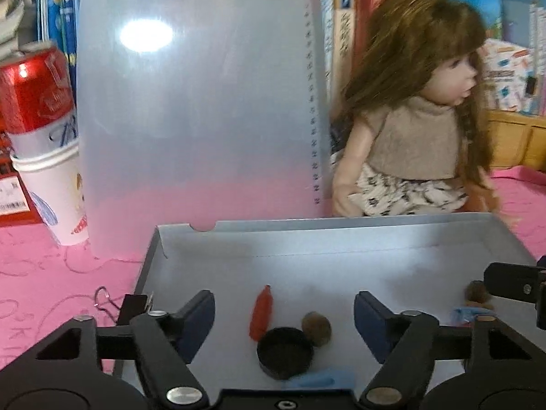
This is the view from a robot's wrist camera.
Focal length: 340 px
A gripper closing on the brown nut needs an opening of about 0.017 meters.
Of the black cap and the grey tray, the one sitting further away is the grey tray.
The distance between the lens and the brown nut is 0.202 meters.
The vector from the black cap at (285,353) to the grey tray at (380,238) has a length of 0.130 meters.
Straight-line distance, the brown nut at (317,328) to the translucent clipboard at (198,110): 0.199 meters.
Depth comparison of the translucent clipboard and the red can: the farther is the translucent clipboard.
